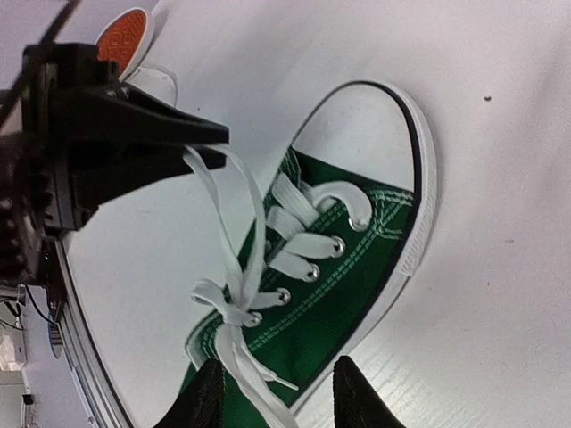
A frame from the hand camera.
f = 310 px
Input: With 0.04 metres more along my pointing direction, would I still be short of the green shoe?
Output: Yes.
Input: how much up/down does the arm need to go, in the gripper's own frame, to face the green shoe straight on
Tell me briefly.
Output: A correction of 0.015 metres up.
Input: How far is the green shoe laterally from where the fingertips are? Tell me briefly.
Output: From here, 0.025 metres right.
